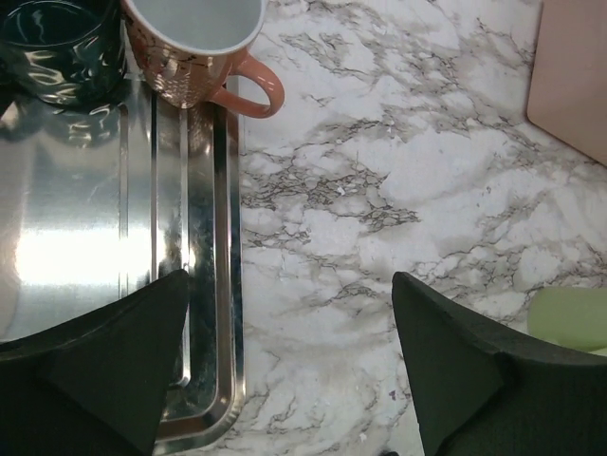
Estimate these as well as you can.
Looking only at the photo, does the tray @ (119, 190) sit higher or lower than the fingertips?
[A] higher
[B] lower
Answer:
[A]
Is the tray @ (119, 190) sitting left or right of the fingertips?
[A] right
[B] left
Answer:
[B]
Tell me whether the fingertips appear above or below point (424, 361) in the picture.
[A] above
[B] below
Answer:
[A]
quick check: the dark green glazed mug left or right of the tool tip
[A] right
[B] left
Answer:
[B]
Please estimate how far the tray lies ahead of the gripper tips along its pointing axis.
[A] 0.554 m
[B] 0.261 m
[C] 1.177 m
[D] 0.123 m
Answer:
[D]
